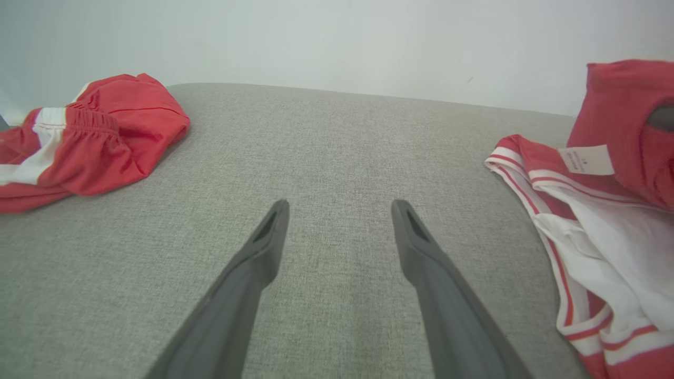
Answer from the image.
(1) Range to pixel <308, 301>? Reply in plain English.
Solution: 15.2 centimeters.
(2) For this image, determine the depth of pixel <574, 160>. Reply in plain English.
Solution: 18.2 centimeters from the camera.
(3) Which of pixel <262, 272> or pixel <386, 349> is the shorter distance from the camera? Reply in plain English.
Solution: The closer one is pixel <262, 272>.
